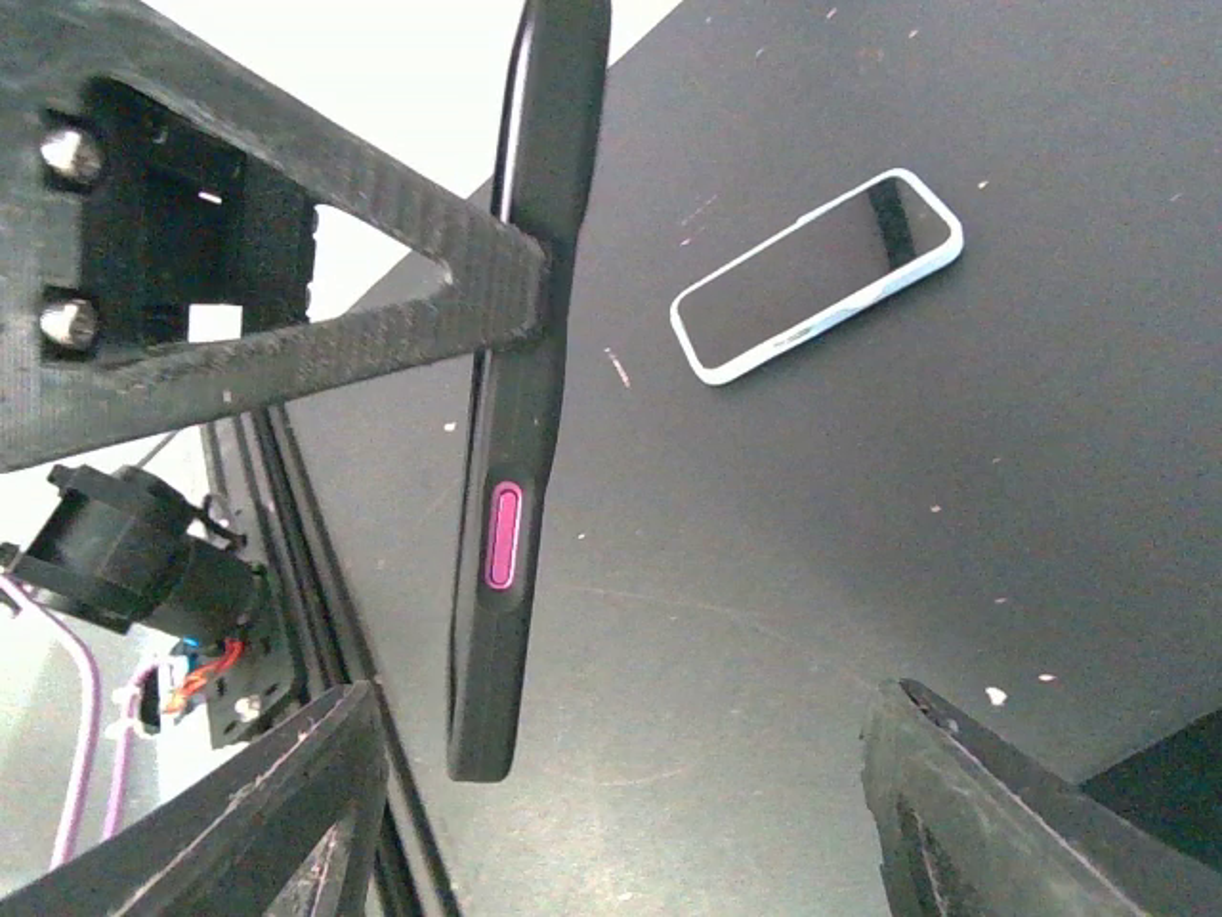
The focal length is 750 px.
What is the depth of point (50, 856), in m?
0.49
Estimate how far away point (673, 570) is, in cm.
36.5
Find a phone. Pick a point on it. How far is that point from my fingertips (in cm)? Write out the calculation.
Where the fingertips would meet: at (625, 721), depth ≈ 9.6 cm
Phone: at (884, 234), depth ≈ 39.5 cm
Forward = object depth - fingertip depth = 39.5 - 9.6 = 29.9 cm
Right of the fingertips ≈ 14.7 cm
Down from the fingertips ≈ -15.4 cm
Total distance = √(forward² + right² + down²) = √(29.9² + 14.7² + (-15.4)²) = 36.7 cm
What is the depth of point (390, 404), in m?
0.57
